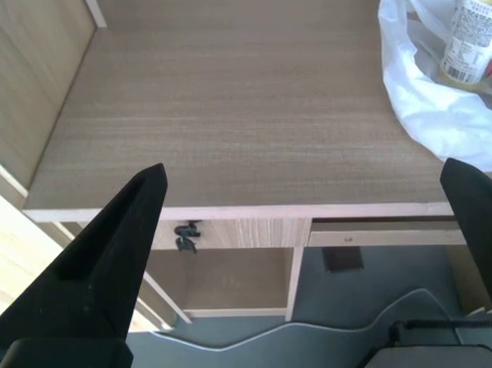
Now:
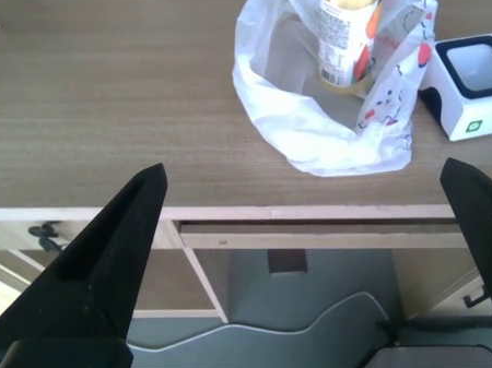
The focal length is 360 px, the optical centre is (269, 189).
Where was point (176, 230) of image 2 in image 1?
[309, 229]
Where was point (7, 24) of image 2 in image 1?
[113, 23]
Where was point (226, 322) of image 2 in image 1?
[289, 320]
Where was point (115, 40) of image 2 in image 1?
[226, 38]
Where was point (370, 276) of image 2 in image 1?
[426, 273]
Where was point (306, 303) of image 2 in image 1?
[366, 300]
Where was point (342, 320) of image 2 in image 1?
[404, 317]
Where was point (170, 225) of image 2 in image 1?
[307, 223]
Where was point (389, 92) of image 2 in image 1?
out of view
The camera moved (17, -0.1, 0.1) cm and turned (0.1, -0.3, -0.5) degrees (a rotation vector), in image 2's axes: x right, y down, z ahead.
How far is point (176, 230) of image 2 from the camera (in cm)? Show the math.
Same point in image 1: (309, 229)
Lens distortion: small
With the camera's turn undone = (309, 229) rotated by (-0.1, 0.3, 0.5) degrees = (311, 230)
Shift in x = 311 - 176 = 135 px
Pixels from centre = 311 - 269 = 42 px
Depth = (focal length * move right - pixels from centre * move ahead) / shift = (360 * 17 - 42 * 0.1) / 135 = (6120 - 4.2) / 135 = 6115.8 / 135 = 45.3 cm
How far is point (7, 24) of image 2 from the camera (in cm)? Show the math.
Same point in image 1: (113, 23)
Lens distortion: too large to triangulate
Depth ≈ 54.3 cm
